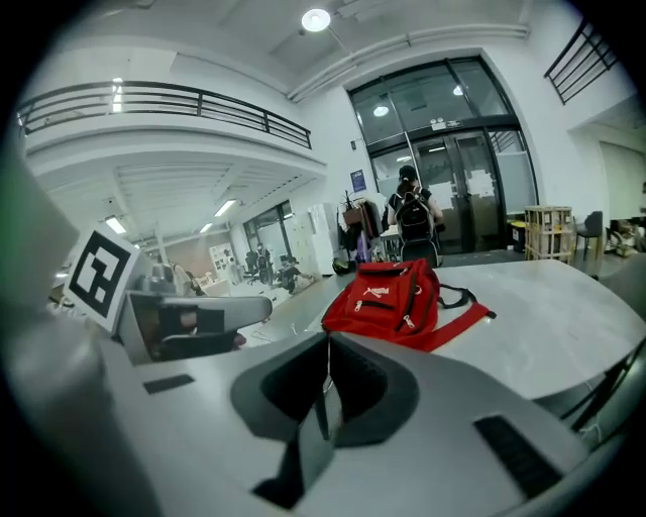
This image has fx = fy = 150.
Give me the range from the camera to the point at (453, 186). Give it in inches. 93.2 inches
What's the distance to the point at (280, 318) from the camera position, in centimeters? 235.3 centimeters
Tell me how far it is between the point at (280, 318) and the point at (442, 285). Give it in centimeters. 239.7 centimeters
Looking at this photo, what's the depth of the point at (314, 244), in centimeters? 358.8 centimeters
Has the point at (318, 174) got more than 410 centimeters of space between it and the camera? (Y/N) N
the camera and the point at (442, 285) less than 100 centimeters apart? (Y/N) Y
